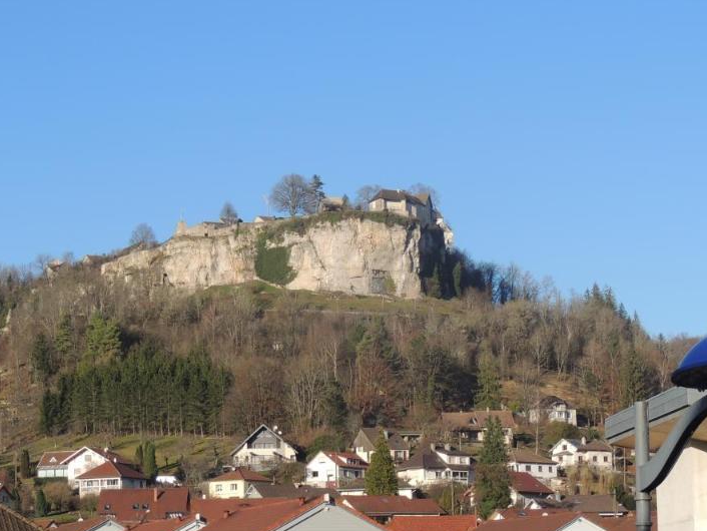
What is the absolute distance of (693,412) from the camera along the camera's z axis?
7.19 m

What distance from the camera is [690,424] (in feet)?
23.8

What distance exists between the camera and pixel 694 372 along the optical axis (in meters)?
7.04

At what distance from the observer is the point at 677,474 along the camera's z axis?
30011 millimetres

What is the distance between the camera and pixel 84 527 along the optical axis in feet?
255

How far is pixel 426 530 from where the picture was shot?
71.0m

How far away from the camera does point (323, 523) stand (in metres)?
45.5

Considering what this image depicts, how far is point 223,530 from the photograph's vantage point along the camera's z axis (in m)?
50.5

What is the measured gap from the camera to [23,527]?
3162cm
